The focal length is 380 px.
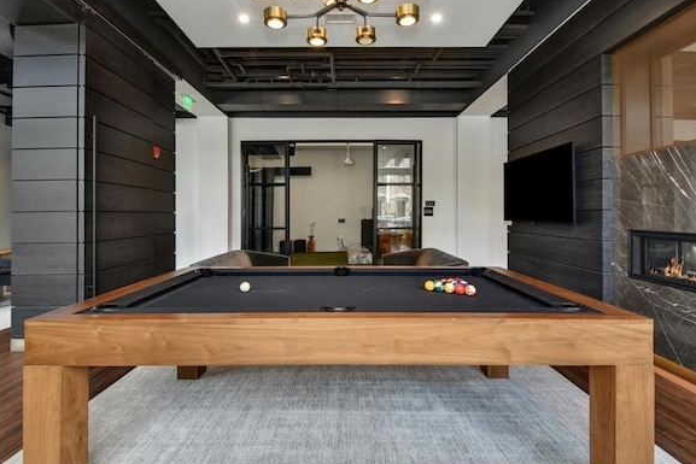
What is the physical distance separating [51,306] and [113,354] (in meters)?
2.25

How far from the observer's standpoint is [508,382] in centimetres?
245

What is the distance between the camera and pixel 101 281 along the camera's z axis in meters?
3.07

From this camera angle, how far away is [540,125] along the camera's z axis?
3.87 m

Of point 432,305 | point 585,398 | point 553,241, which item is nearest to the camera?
point 432,305

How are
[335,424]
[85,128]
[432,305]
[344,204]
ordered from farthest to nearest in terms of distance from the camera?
[344,204] > [85,128] > [335,424] > [432,305]

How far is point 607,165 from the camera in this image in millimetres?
2979

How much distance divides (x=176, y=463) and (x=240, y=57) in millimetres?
4396

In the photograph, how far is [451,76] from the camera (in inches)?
210

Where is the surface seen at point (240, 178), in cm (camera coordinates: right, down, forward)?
(-183, -90, 644)

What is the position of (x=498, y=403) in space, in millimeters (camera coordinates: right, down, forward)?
(851, 970, 2178)

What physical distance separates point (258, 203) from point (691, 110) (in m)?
5.64

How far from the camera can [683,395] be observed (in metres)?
2.27

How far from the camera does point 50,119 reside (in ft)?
9.51

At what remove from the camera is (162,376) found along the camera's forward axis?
2509 mm

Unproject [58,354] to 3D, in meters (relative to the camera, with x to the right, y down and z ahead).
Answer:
(-0.99, 0.42, 1.26)

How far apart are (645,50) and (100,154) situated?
4.20 m

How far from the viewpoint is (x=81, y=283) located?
114 inches

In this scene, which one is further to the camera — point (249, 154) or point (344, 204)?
point (344, 204)

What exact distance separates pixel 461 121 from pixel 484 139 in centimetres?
48

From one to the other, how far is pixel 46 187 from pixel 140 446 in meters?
2.26

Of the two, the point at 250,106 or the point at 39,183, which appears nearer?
the point at 39,183

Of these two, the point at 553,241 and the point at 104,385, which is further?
the point at 553,241
